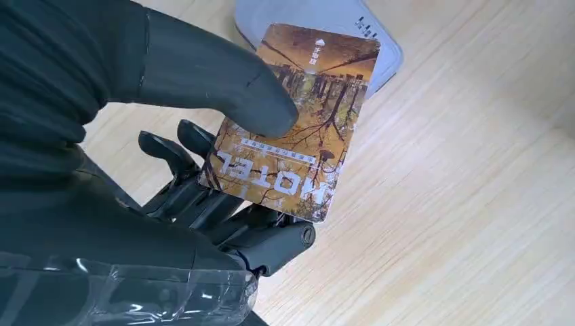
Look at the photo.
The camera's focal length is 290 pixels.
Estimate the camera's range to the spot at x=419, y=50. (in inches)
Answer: About 10.1 inches.
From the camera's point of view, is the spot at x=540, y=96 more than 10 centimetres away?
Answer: yes
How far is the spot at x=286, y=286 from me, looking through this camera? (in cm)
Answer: Roughly 27.9 centimetres.
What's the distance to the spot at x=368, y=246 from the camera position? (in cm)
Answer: Somewhere near 28.2 centimetres.
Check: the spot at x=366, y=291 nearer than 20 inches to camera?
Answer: yes
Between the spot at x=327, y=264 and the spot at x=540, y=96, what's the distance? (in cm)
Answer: 25.9 centimetres or so.
